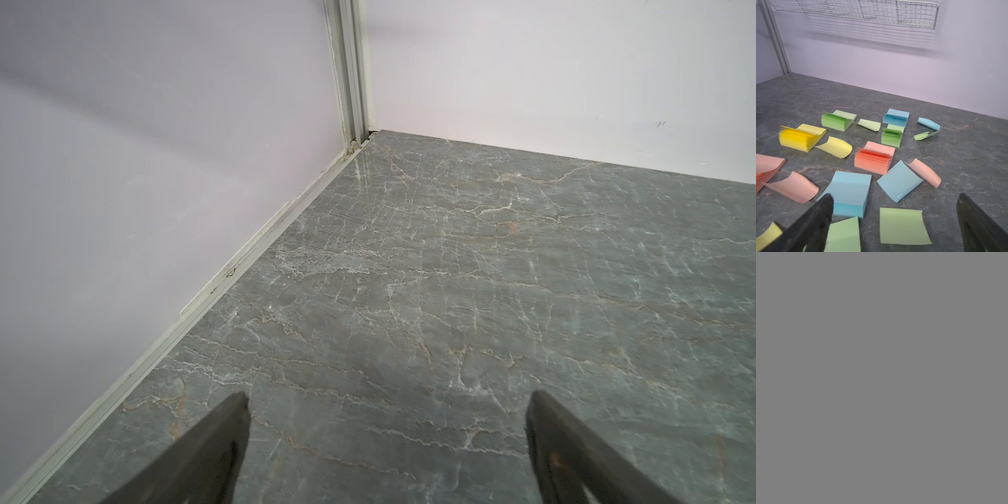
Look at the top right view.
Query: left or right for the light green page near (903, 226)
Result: Right.
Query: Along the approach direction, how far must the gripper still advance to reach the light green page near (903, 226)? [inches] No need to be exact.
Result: 3 inches.
